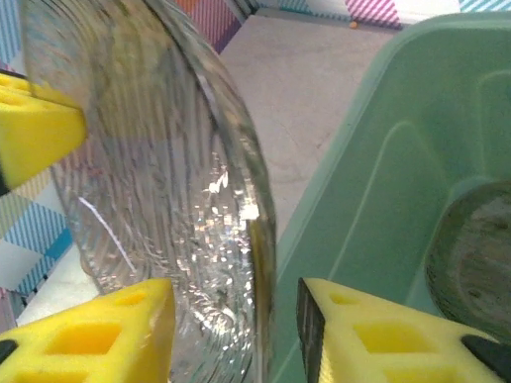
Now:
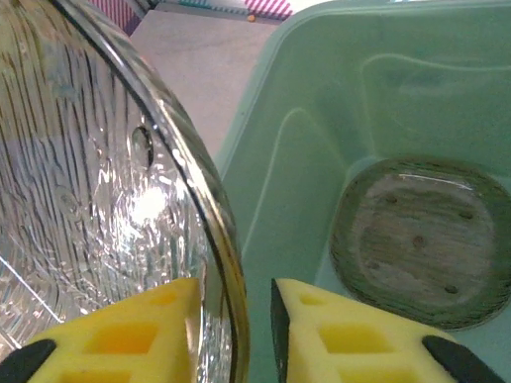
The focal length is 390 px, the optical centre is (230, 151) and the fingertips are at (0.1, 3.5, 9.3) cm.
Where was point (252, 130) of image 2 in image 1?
[358, 141]
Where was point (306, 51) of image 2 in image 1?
[419, 65]
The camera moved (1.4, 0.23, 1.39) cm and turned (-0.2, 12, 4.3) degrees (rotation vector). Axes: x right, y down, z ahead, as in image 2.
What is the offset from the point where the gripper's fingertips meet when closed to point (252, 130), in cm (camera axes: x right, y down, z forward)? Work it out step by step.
Same point in image 1: (358, 141)
Lens distortion: small
Corrected for the turn = (358, 141) rotated by (0.2, -12, -4.3) degrees = (271, 134)
Shift in x = 271 - 252 = 19 px
Pixels from centre = 271 - 230 = 41 px
Depth = (focal length × move right - pixels from centre × move ahead) / shift = (390 × 1.4 - 41 × 1.39) / 19 = (546 - 56.99) / 19 = 489.01 / 19 = 25.7 cm
Right of the camera = (x - centre x) × depth / focal length = (252 - 230) × 25.7 / 390 = 1.4 cm
Down from the camera = (y - centre y) × depth / focal length = (130 - 151) × 25.7 / 390 = -1.4 cm
Offset = (right, down, depth) - fingertips = (1.4, -1.4, 25.7) - (0.1, 3.5, 9.3) = (1.3, -4.9, 16.4) cm
Is that point where the fingertips would close? no
